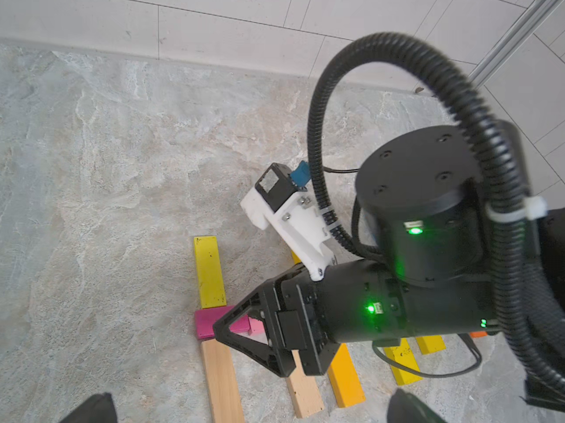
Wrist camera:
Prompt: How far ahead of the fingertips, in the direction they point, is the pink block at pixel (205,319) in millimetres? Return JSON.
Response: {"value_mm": 191}

